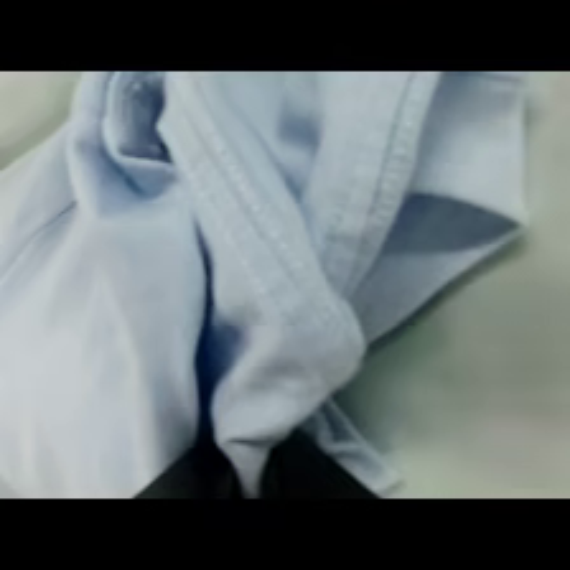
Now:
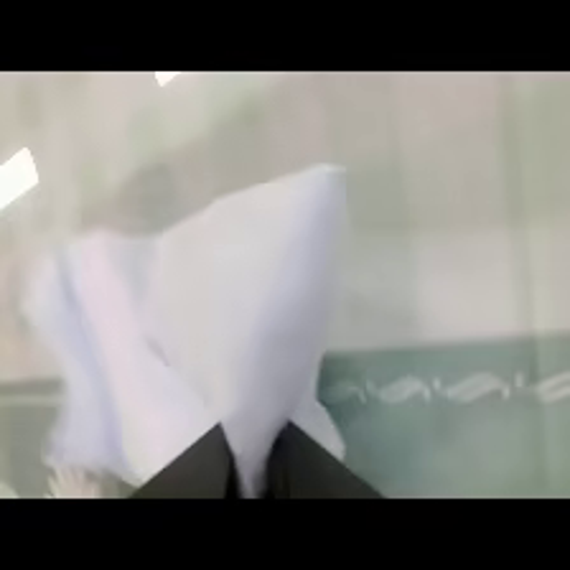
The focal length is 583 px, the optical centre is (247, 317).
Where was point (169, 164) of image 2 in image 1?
out of view
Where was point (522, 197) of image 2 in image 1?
out of view
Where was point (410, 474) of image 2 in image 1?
out of view
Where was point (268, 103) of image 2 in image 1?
out of view
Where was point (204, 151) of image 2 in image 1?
out of view
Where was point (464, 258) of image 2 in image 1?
out of view
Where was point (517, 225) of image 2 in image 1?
out of view
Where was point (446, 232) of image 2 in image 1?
out of view
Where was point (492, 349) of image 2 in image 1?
out of view
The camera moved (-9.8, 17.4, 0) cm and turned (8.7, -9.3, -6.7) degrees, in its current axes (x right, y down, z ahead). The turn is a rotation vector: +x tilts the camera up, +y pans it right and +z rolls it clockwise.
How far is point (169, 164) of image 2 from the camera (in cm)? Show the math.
Same point in image 1: out of view, so can't triangulate
Depth ≈ 34.3 cm
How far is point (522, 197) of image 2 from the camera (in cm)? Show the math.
Same point in image 1: out of view, so can't triangulate
Depth ≈ 20.3 cm
